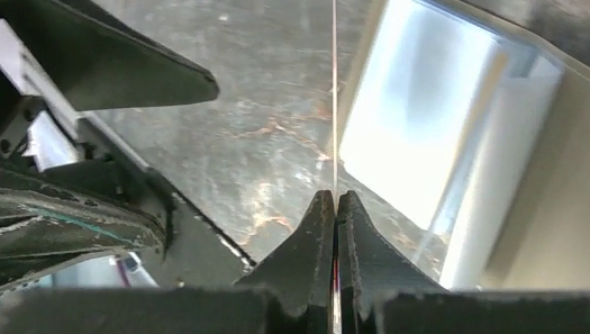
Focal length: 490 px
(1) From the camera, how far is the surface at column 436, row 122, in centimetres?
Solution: Roughly 20.6 centimetres from the viewpoint.
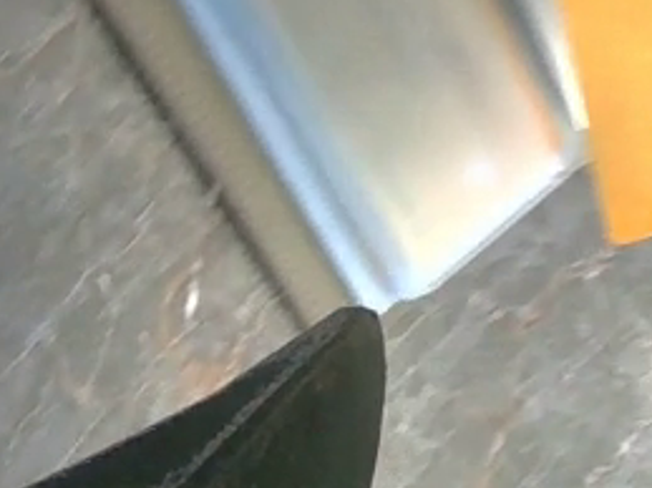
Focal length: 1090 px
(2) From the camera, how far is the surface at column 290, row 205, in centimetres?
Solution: Roughly 24.3 centimetres from the viewpoint.
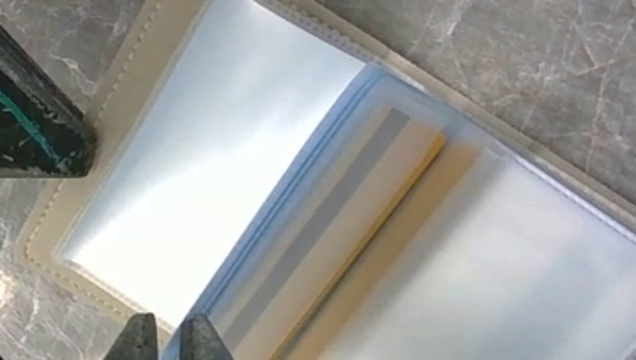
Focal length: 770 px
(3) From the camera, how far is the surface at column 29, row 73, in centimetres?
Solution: Roughly 17.7 centimetres from the viewpoint.
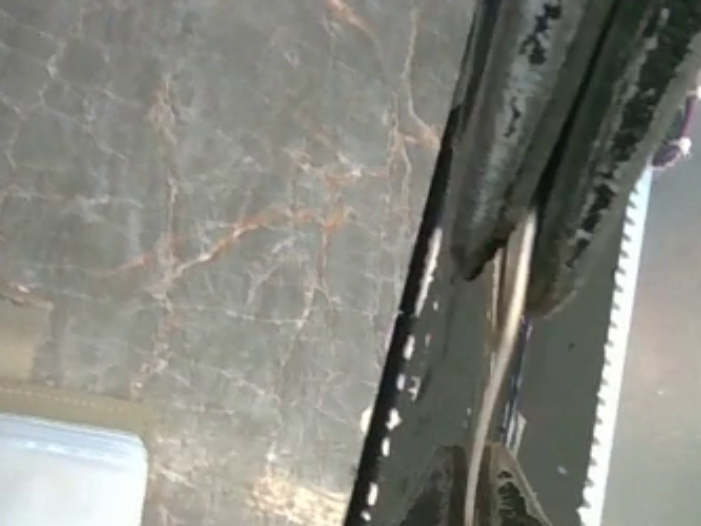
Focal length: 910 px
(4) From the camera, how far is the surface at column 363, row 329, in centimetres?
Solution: Roughly 38.8 centimetres from the viewpoint.
